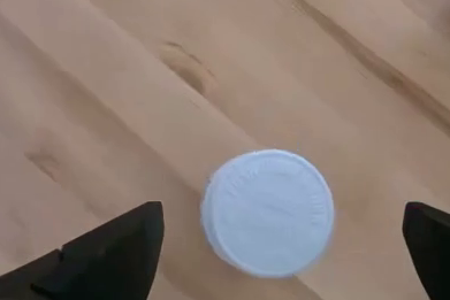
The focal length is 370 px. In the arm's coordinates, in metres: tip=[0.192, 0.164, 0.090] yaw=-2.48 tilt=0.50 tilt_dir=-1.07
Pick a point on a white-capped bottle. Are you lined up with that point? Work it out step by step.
White-capped bottle: pixel (269, 213)
Spot straight below the gripper: (279, 212)
Gap right in the picture ≈ -0.004 m
Gap up in the picture ≈ 0.000 m
Picture right, in the arm's axes = (cos(yaw), sin(yaw)) = (cos(-2.48), sin(-2.48)) = (-0.789, -0.614)
Picture up, in the arm's axes = (-sin(yaw), cos(yaw)) = (0.614, -0.789)
Move = gap right × picture right + gap up × picture up = -0.004 × (-0.789, -0.614) + 0.000 × (0.614, -0.789) = (0.003, 0.002) m
Target = tip + move = (0.192, 0.164) + (0.003, 0.002) = (0.195, 0.166) m
Length of the move = √(0.003² + 0.002²) = 0.004 m
Lined up (within 0.02 m)? 0.004 < 0.02, so yes
